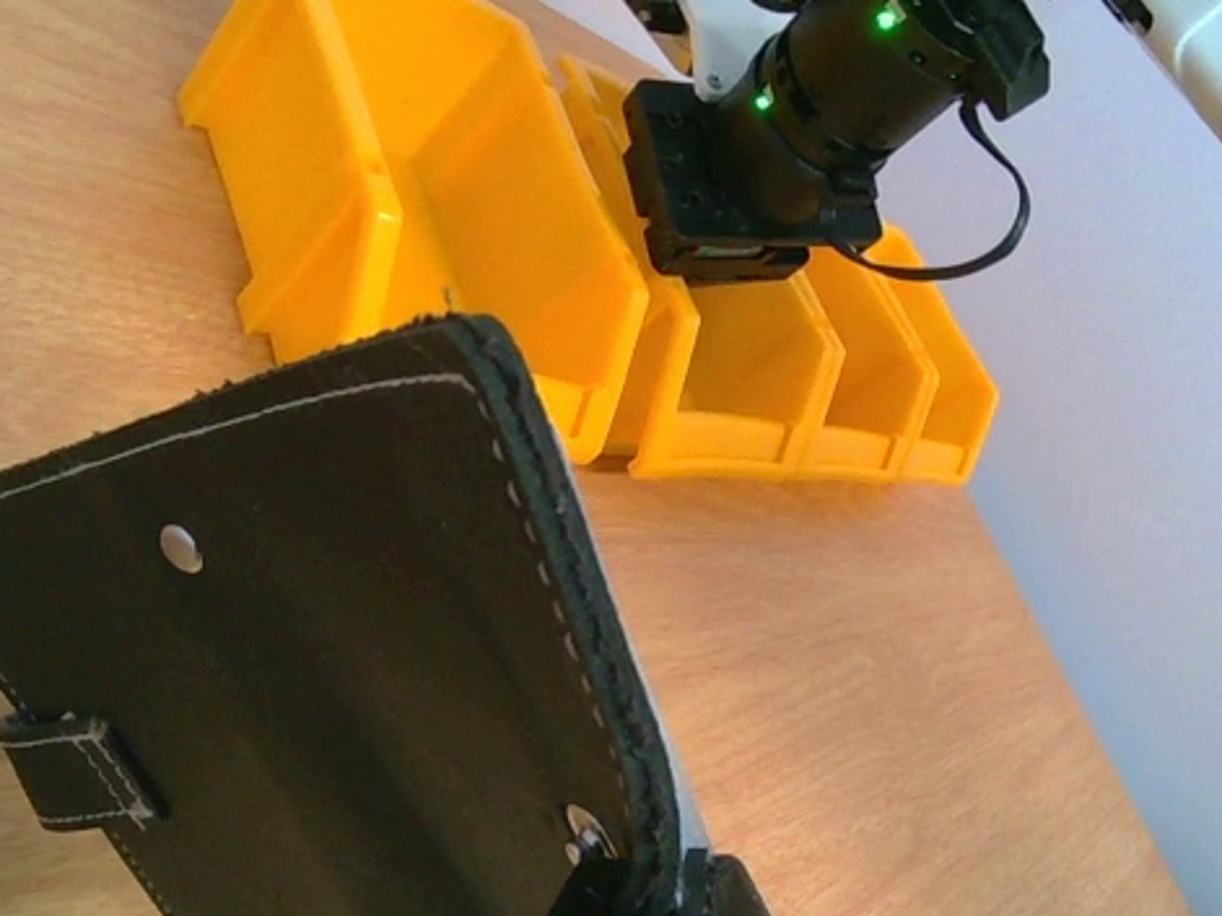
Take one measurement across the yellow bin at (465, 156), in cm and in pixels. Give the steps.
Actual span ≈ 16.6 cm
Edge pixels: (179, 98), (631, 253)
Span in pixels = √((631 - 179)² + (253 - 98)²) = 478 px
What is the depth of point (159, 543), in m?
0.111
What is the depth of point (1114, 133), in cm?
75.5
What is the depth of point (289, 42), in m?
0.316
